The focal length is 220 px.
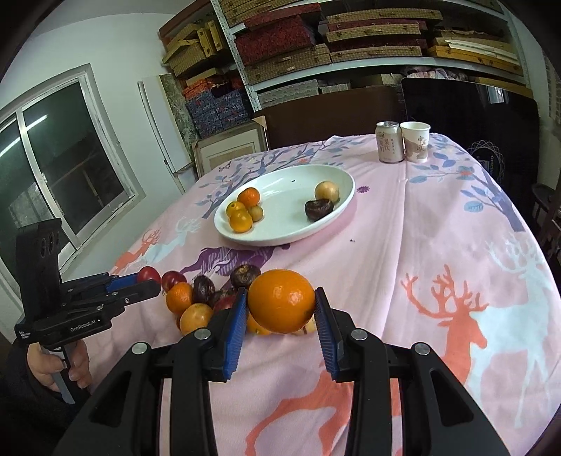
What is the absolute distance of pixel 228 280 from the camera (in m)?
0.296

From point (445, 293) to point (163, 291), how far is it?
1.307 feet

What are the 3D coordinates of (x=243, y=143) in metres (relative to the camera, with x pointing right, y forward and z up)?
(-0.253, 1.319, 0.636)

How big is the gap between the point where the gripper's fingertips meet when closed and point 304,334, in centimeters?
9.0

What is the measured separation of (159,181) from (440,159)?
1.594 meters

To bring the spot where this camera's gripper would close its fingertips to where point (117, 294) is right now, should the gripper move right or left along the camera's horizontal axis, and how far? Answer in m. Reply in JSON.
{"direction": "left", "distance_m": 0.147}

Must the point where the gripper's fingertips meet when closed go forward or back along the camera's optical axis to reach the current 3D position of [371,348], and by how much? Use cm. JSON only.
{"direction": "back", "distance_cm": 6.6}

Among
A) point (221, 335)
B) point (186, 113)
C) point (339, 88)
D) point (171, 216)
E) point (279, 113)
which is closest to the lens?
point (221, 335)

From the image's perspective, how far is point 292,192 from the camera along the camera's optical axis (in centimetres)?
43.2

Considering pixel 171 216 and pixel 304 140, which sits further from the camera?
pixel 304 140

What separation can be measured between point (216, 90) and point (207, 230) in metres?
1.475

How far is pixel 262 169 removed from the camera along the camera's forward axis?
623 mm

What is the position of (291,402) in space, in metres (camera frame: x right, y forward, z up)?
(0.008, 0.145, -0.139)

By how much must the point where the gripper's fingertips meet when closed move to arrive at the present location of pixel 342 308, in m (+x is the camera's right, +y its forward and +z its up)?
(0.060, 0.079, -0.035)

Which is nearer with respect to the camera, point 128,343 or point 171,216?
point 128,343

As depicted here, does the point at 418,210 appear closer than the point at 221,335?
No

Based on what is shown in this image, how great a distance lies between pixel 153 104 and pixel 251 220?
151.9 cm

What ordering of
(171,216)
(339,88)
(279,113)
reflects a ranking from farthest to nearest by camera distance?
(279,113)
(339,88)
(171,216)

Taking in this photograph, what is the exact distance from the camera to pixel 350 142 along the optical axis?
58.5cm

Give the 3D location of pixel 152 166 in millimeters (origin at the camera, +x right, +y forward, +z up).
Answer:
(-918, 1272, 519)

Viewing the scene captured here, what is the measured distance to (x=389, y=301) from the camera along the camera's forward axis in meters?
0.193

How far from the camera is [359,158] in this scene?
1.592 ft

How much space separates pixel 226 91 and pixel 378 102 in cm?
114.2

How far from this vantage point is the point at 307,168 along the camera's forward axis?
0.452 metres

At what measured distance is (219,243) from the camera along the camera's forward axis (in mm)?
375

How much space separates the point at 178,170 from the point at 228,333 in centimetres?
168.9

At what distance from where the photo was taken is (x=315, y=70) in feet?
3.089
